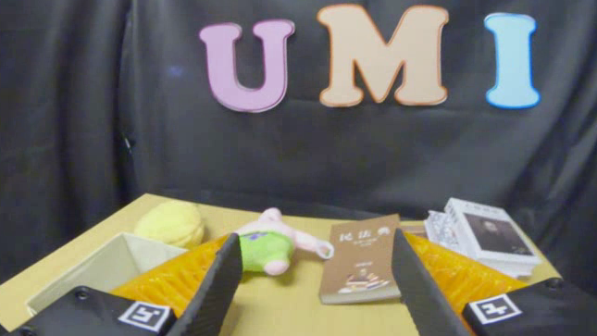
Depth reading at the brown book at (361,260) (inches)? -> 22.2
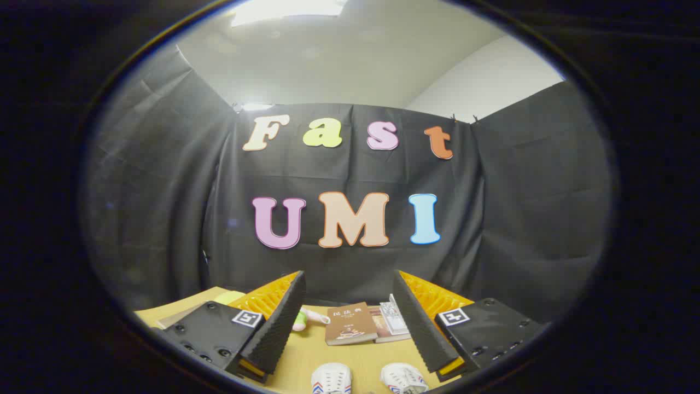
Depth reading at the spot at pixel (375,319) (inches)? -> 21.3
